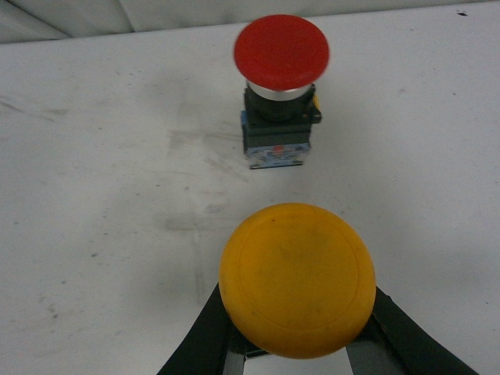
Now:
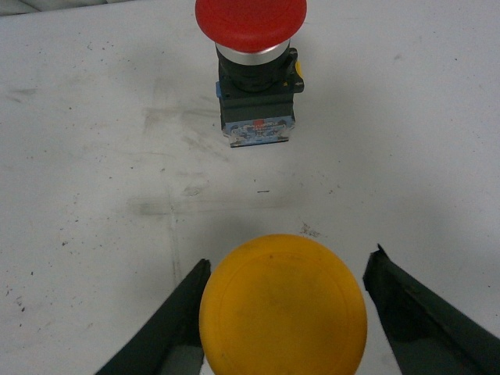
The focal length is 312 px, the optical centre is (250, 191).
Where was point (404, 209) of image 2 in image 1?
[408, 230]
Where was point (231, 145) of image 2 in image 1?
[250, 167]
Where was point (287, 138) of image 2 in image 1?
[301, 162]
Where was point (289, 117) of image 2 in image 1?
[306, 144]
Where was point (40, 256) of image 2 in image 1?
[71, 266]
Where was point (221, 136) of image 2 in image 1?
[241, 158]
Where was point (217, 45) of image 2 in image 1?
[249, 83]
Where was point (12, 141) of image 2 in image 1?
[45, 157]
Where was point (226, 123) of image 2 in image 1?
[249, 148]
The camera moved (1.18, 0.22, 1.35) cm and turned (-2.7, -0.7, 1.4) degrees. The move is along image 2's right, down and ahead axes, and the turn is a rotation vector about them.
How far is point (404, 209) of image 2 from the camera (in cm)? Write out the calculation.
In image 1: (408, 230)
Lens distortion: small
Corrected for the turn = (408, 230) rotated by (2.7, 0.7, -1.4) degrees = (413, 211)
Shift in x = 413 − 404 = 9 px, too small to triangulate
Depth by eye ≈ 15.1 cm
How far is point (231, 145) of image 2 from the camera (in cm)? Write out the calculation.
In image 1: (250, 167)
Lens distortion: small
Corrected for the turn = (250, 167) rotated by (2.7, 0.7, -1.4) degrees = (253, 152)
Shift in x = 253 − 231 = 22 px
Pixels from centre = 253 − 250 = 3 px
Depth = (focal length × move right − pixels from centre × move ahead) ÷ shift = (312 × 1.18 − 3 × 1.35) ÷ 22 = (368.16 − 4.05) ÷ 22 = 364.11 ÷ 22 = 16.6 cm
